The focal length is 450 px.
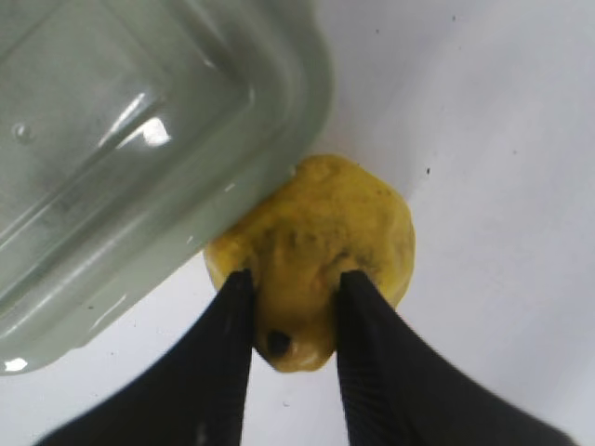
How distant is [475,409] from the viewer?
6.4 cm

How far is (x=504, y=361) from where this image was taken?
249 mm

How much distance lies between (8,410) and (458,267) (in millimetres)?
226

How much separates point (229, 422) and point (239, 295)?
2.8 centimetres

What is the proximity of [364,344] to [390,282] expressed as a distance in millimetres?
62

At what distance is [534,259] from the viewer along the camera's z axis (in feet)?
0.744

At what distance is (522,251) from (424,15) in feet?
0.402

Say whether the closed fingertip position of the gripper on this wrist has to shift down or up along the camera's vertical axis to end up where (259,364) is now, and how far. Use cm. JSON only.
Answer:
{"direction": "down", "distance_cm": 5.4}

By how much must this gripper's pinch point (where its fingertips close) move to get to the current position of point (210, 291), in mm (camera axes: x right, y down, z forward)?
(-40, 14, 88)

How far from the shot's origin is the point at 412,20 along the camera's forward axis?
0.177 m

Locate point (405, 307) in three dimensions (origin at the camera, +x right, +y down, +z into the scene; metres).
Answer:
(0.053, 0.050, 0.227)

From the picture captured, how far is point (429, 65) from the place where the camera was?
184 millimetres

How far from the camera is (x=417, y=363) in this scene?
0.252ft

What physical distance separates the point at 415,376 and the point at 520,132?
161mm

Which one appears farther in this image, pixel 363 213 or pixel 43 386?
pixel 43 386

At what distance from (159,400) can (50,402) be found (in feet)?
0.636

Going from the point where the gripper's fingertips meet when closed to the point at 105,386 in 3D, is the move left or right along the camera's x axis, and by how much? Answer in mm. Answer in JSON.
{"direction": "left", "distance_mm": 92}

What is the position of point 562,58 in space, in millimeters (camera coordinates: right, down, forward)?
(109, -61, 190)

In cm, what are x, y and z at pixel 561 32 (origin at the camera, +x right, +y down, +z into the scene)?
(10.6, -7.0, 18.6)

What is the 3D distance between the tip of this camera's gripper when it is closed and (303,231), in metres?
0.020

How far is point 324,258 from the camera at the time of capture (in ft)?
0.405

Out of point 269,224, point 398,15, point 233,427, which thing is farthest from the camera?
point 398,15

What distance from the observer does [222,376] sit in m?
0.075

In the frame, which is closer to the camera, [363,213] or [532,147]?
[363,213]

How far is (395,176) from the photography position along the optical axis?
200 mm

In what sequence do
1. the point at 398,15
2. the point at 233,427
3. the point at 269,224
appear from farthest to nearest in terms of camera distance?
the point at 398,15 > the point at 269,224 > the point at 233,427
